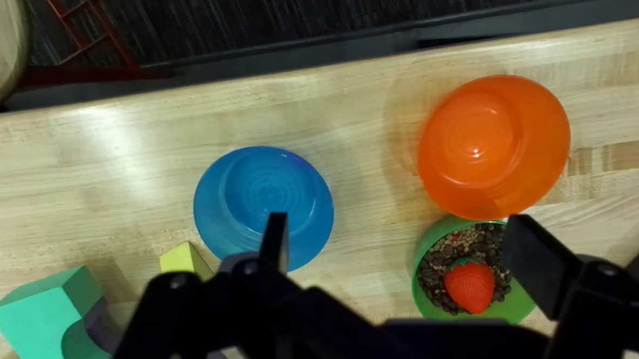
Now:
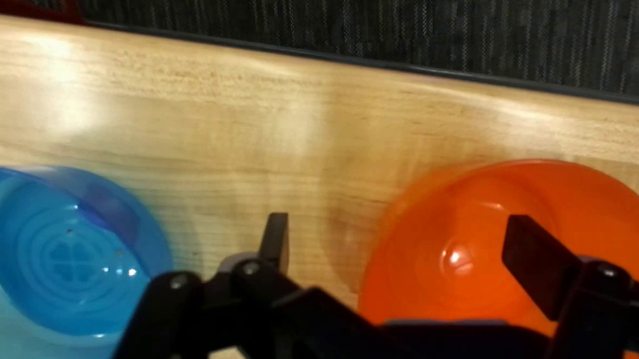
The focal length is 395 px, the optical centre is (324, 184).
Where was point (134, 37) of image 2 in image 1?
[277, 74]
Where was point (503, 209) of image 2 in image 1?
[487, 111]
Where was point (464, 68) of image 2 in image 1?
[464, 8]
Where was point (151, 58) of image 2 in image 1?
[287, 82]
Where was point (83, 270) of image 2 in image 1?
[275, 198]
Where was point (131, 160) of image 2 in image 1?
[287, 135]
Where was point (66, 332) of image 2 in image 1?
hidden
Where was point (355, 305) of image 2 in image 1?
[417, 182]
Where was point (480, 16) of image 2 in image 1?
out of view
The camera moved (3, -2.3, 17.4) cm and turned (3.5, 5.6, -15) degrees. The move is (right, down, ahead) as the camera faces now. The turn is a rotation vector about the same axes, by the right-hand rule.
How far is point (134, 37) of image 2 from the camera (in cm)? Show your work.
Same point in image 1: (277, 74)
Lens distortion: small
With the camera's turn undone = (277, 74) rotated by (-3.5, -5.6, 15) degrees = (266, 85)
Parallax in x = 266 - 134 = 132 px
Pixels from centre = 266 - 324 = -58 px
Depth = (focal length × move right - pixels from centre × move ahead) / parallax = (395 × 3 - (-58) × 17.4) / 132 = (1185 - (-1009.2)) / 132 = 2194.2 / 132 = 16.6 cm
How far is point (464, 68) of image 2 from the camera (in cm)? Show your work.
Same point in image 1: (464, 8)
Lens distortion: small
With the camera's turn undone = (464, 8) rotated by (-3.5, -5.6, 15) degrees = (455, 76)
Parallax in x = 455 - 464 = -9 px, too small to triangulate
Estimated depth ≈ 109.6 cm
